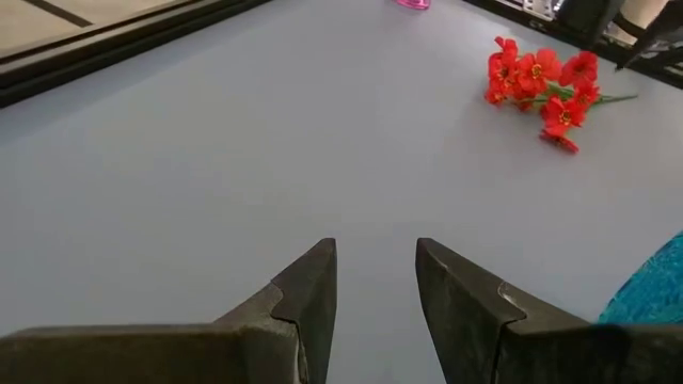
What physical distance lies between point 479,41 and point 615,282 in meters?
0.39

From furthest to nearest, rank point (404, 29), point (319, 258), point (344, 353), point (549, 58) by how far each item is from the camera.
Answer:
point (404, 29), point (549, 58), point (344, 353), point (319, 258)

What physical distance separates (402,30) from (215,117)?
307mm

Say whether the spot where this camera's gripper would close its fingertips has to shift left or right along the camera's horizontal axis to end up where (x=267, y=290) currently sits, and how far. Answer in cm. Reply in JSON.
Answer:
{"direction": "left", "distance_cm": 2.6}

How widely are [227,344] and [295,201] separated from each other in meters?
0.17

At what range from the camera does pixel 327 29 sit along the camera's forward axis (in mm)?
390

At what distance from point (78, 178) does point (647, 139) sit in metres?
0.54

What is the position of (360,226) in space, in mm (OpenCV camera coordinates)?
(9, 18, 204)

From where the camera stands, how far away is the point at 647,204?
30.0 cm

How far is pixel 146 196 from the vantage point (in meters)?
0.18

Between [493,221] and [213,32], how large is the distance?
296 millimetres

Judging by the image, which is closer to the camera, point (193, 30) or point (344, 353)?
point (344, 353)

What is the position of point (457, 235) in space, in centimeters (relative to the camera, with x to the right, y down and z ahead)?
(7.1, 2.5, 21.8)

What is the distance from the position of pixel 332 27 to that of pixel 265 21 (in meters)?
0.08

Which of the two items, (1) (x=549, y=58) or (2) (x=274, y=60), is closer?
(2) (x=274, y=60)

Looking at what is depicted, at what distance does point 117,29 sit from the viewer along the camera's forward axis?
0.852ft

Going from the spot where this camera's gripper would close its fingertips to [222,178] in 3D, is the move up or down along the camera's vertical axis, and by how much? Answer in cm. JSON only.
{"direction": "up", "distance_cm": 2.9}

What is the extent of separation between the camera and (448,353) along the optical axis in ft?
0.27

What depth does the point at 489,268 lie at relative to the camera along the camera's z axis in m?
0.20

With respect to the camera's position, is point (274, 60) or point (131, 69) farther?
point (274, 60)

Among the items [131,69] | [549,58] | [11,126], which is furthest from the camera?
[549,58]

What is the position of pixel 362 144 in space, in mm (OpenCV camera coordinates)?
(13, -38, 259)

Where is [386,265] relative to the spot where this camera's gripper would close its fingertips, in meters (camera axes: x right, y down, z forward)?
(0.013, 0.019, 0.080)

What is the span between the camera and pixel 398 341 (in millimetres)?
161

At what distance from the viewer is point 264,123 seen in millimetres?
248

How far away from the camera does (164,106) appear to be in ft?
0.77

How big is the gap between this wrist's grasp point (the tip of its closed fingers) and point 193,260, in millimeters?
99
